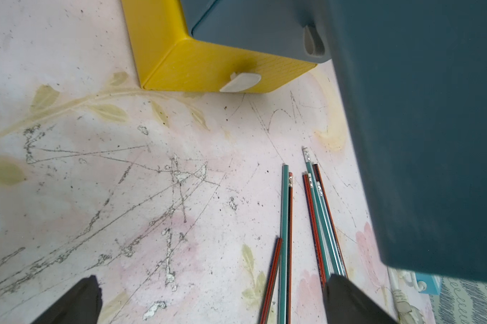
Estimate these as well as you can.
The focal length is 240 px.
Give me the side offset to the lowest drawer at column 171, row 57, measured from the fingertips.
Left: 2.9 centimetres

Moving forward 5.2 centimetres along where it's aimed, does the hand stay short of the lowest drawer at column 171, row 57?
Yep

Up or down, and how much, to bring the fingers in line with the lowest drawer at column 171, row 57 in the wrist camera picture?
Up: 6.9 centimetres

